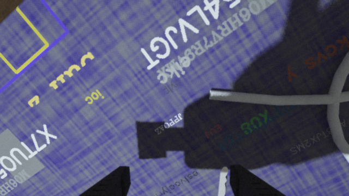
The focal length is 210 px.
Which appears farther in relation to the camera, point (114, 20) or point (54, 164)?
point (54, 164)

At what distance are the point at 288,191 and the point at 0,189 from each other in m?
0.247

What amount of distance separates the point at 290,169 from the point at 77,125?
170 millimetres

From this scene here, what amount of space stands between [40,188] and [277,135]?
0.663ft

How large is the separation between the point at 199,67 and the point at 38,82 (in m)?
0.119

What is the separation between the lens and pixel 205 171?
0.549 ft

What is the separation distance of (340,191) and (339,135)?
54 millimetres

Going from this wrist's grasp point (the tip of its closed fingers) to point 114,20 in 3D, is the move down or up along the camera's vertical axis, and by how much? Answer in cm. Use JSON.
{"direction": "up", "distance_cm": 10.5}

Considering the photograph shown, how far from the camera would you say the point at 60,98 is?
158mm

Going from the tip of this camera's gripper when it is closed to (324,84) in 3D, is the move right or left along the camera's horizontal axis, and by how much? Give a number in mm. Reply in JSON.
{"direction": "right", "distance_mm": 100}

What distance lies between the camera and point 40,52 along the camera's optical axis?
0.149m

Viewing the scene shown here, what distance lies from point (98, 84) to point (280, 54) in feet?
0.423

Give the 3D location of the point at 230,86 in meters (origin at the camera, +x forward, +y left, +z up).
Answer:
(0.148, -0.040, 0.008)

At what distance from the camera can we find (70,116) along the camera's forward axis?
161mm

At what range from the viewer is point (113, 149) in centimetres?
16.6

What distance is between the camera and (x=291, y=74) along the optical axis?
0.469ft

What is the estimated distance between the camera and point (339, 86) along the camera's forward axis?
13.7 centimetres

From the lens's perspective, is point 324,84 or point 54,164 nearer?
point 324,84

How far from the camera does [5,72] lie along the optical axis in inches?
6.08

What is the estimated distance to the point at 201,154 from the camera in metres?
0.163

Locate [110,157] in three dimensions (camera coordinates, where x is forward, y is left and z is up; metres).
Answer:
(0.169, 0.052, -0.048)

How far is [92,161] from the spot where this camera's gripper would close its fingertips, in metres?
0.077

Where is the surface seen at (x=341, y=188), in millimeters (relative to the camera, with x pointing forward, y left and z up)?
(164, -132, -72)

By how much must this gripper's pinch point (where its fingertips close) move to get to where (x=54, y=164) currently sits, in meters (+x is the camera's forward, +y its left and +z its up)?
(0.032, 0.103, -0.004)

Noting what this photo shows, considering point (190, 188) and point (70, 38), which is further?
point (190, 188)
